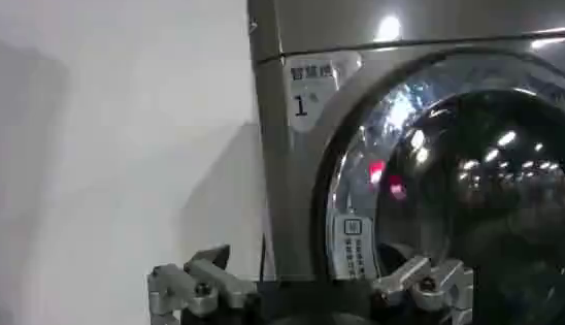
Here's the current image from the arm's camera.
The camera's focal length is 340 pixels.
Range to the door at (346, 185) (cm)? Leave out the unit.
49.9
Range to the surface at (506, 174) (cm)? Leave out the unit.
55.7
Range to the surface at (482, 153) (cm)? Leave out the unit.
55.8
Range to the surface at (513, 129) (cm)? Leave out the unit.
54.6
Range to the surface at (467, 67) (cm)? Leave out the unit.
53.4
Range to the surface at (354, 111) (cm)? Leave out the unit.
53.1
